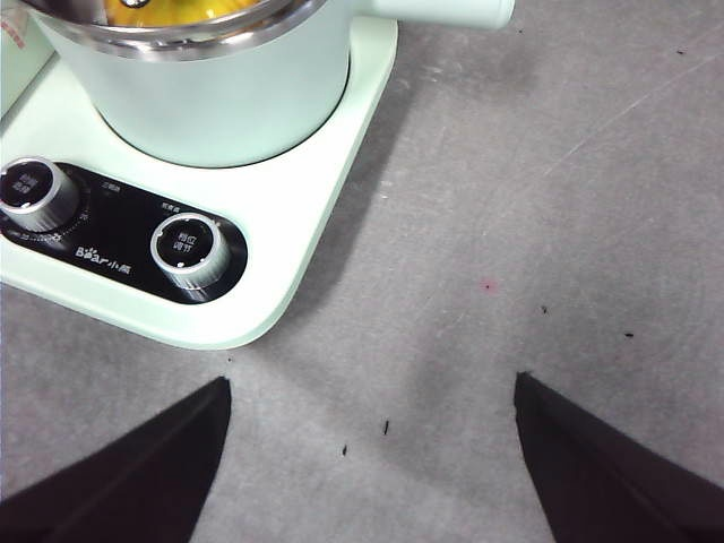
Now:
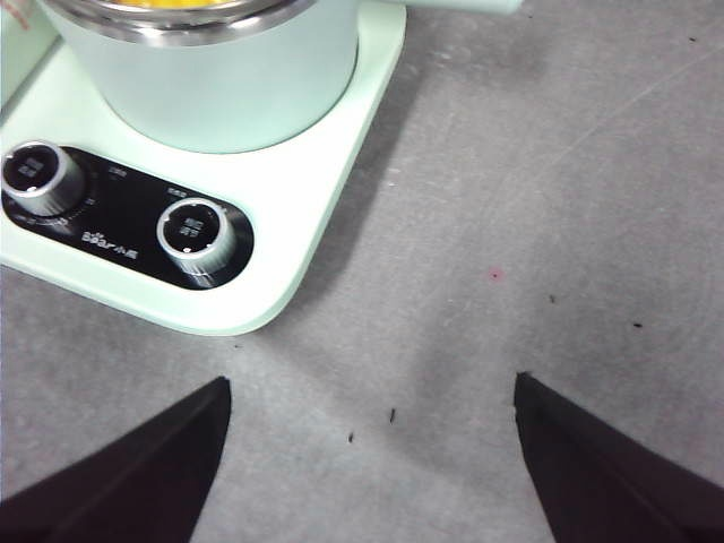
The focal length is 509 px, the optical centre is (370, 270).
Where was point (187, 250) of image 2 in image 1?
[180, 265]
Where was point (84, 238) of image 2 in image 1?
[77, 253]
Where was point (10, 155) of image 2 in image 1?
[4, 172]
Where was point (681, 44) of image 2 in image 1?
[669, 57]
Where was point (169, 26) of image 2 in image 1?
[161, 44]
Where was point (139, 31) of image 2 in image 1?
[134, 46]
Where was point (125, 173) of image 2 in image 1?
[118, 188]
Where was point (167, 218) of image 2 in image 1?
[161, 233]
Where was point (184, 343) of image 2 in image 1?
[178, 356]
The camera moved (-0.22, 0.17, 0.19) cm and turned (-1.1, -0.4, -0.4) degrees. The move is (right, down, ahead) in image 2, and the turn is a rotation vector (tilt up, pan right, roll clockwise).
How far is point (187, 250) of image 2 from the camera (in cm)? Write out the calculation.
Match in image 1: (180, 265)
Lens distortion: small
Without the rotation = (180, 265) rotated by (1.1, 0.4, 0.4) degrees = (184, 254)
Shift in y = 254 - 250 = 4 px, too small to triangulate
Depth ≈ 24.2 cm
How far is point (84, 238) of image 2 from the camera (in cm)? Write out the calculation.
Match in image 1: (77, 253)
Lens distortion: small
Without the rotation = (77, 253) rotated by (1.1, 0.4, 0.4) degrees = (82, 241)
Shift in y = 241 - 238 = 3 px, too small to triangulate
Depth ≈ 25.9 cm
